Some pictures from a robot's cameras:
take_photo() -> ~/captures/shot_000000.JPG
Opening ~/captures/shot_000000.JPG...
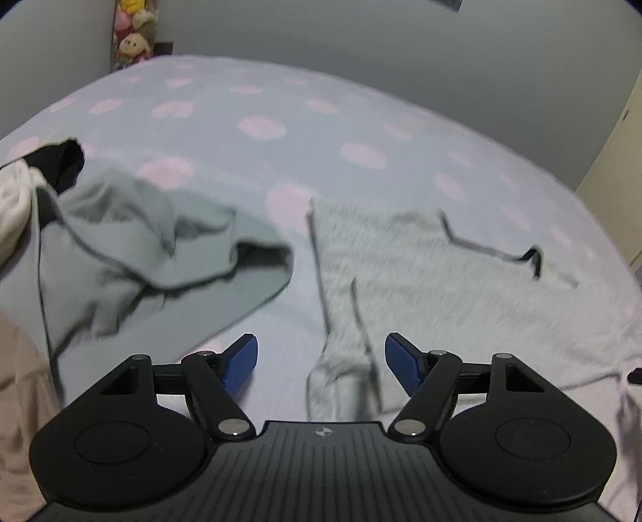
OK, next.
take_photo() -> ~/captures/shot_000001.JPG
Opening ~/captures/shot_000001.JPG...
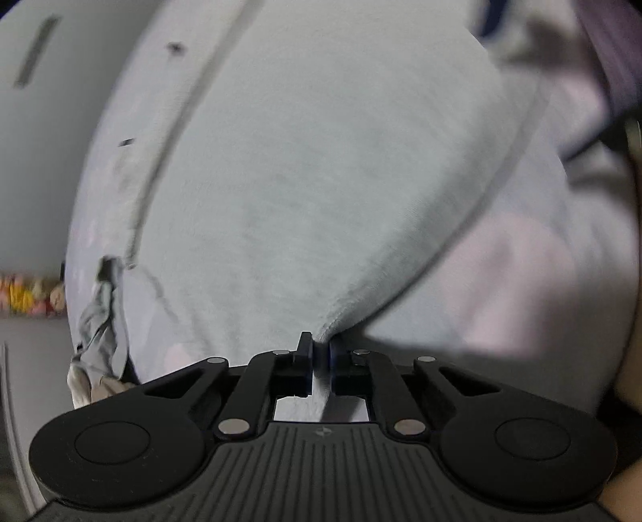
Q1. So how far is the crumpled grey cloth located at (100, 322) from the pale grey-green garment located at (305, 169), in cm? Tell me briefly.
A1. approx 39.2 centimetres

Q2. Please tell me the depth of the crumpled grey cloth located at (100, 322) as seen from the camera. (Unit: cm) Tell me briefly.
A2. Estimated at 34.7 centimetres.

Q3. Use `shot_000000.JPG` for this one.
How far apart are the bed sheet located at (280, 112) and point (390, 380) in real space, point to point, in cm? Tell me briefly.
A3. Around 40.9 centimetres.

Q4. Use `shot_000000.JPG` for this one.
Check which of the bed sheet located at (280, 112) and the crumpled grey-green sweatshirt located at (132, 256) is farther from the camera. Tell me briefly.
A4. the bed sheet

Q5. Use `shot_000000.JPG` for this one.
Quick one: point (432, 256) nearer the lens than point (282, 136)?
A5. Yes

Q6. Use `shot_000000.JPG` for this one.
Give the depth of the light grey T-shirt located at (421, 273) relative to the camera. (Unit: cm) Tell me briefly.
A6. Roughly 25.2 centimetres from the viewpoint.

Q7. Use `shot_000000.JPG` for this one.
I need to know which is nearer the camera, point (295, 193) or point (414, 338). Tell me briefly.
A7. Point (414, 338) is the nearer one.

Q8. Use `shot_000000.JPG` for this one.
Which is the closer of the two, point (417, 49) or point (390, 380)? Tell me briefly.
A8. It looks like point (390, 380) is nearer.

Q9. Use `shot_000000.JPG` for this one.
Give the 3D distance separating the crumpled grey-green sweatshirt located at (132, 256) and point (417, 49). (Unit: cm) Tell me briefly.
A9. Roughly 149.9 centimetres in a straight line.

